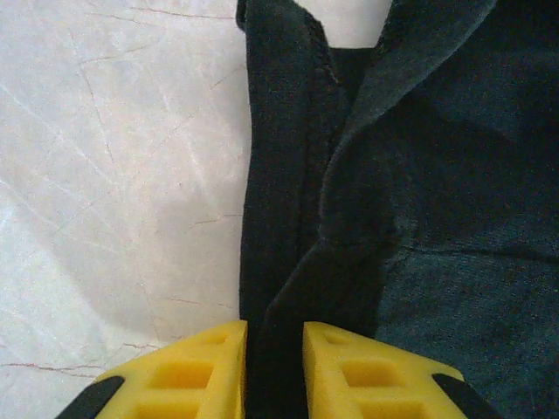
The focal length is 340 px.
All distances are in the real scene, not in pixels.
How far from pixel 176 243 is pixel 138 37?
0.183 feet

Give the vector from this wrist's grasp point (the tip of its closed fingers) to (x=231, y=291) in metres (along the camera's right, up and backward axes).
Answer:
(-0.013, 0.013, 0.000)

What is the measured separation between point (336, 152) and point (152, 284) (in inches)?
2.34

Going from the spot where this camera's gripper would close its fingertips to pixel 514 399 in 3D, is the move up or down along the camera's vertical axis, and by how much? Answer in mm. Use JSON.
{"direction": "down", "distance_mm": 21}

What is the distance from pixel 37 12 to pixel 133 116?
35mm

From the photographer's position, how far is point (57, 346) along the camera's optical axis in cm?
8.5

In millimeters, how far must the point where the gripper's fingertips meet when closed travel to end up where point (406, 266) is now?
41

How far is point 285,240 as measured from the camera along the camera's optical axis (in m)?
0.091

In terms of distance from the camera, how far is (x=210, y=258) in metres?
0.092

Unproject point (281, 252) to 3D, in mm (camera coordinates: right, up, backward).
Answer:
(2, -11, -91)

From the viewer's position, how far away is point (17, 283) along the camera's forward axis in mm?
84

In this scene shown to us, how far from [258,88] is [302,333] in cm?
6.6

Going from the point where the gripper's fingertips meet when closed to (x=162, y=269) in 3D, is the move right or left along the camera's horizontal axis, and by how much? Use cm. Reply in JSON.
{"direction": "left", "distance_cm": 3.0}

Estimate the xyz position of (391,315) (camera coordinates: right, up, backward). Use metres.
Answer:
(0.032, -0.029, -0.094)

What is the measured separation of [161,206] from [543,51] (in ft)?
0.395

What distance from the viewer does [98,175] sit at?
88 millimetres

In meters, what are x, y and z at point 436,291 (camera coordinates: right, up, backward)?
(0.045, -0.023, -0.096)

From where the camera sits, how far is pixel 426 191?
0.315 feet

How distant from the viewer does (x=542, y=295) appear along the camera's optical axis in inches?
3.95

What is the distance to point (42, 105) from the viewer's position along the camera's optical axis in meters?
0.086

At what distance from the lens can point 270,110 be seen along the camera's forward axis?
0.299 feet

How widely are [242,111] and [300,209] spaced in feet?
0.103
